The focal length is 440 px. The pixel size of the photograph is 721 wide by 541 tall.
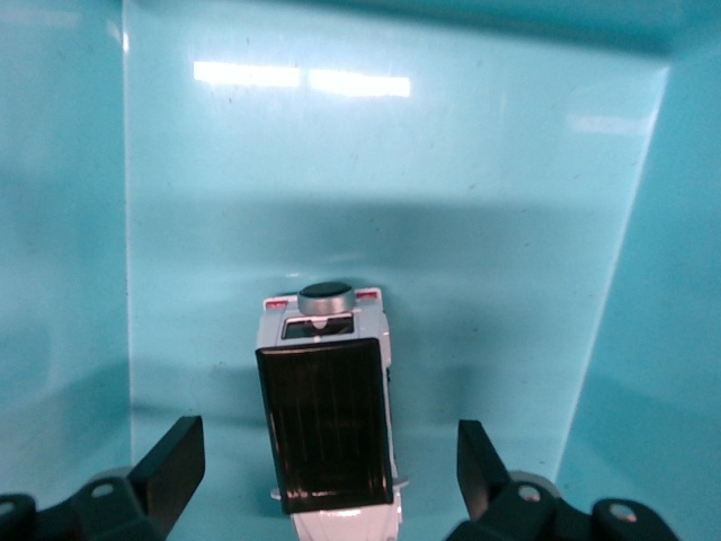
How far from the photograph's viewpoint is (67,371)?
158mm

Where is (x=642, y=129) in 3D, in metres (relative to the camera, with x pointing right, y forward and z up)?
(0.118, 0.182, 0.060)

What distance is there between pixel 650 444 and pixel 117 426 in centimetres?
22.7

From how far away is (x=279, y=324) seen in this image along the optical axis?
0.162 metres

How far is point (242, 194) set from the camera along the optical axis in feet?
0.602

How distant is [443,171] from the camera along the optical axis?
0.185 metres

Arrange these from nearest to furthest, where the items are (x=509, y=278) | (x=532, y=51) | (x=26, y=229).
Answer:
(x=26, y=229)
(x=532, y=51)
(x=509, y=278)

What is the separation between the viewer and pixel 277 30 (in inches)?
6.59

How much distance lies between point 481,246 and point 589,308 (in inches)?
2.43

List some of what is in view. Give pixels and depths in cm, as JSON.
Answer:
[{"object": "toy car", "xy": [332, 433], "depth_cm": 16.0}]

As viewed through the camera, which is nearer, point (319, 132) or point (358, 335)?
point (358, 335)

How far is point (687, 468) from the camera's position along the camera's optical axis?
0.155 m

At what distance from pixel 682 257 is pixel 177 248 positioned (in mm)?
203

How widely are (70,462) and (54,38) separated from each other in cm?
15.0

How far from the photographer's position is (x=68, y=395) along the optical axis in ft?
0.525

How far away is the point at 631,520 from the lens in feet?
0.304

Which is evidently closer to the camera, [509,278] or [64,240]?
[64,240]

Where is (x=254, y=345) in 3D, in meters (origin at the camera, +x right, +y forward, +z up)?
(-0.051, 0.202, -0.034)
